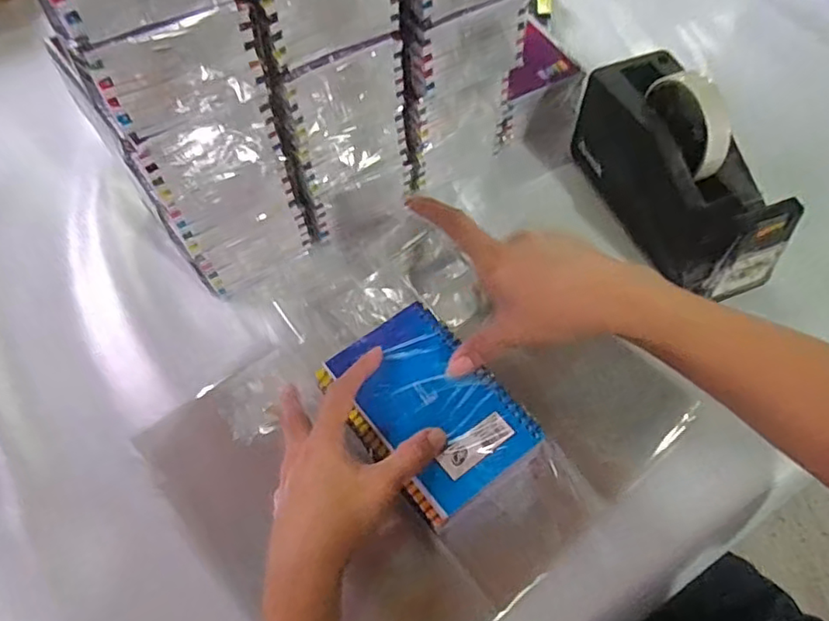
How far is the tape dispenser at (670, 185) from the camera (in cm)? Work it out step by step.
Endpoints: (601, 66), (762, 286)
True size: about 22.3 cm
Size in pixels = sqrt((762 - 601)^2 + (286 - 66)^2) = 273 px
Focal length: about 600 px
Depth = focal length * true size / size in pixels = 600 * 22.3 / 273 = 49.0 cm
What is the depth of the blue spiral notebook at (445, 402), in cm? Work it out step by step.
Endpoints: (360, 338), (488, 489)
True size: about 13.0 cm
Size in pixels = sqrt((488 - 360)^2 + (489 - 338)^2) = 198 px
Depth = focal length * true size / size in pixels = 600 * 13.0 / 198 = 39.4 cm
